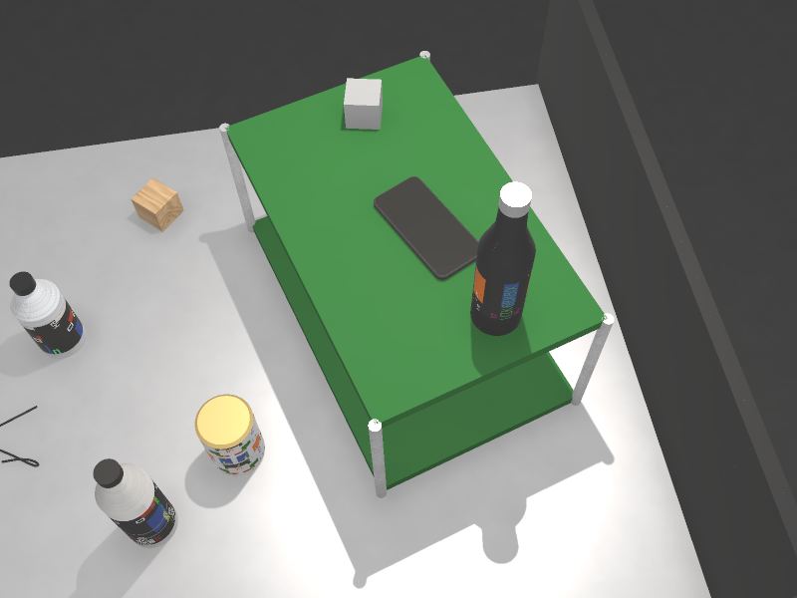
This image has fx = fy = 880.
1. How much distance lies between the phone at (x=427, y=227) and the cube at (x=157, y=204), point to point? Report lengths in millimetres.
about 488 millimetres
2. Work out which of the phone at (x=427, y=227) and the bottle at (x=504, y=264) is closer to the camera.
the bottle
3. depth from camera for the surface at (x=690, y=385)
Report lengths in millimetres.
about 1061 millimetres
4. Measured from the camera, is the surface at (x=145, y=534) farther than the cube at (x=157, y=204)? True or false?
false
